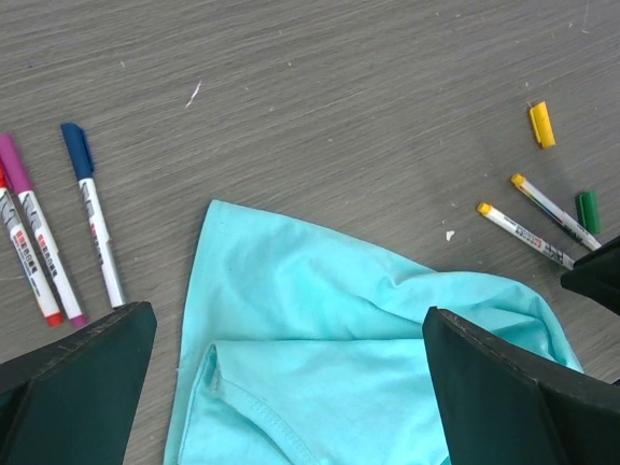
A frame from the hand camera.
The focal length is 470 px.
Which image direction, right or left, takes a centred tool toward the white pen located at [73, 134]?
=> Left.
If this photo were placed immediately to the left of another photo, would the purple cap located at [3, 142] be closer to the join than to this photo's outer edge?
=> No.
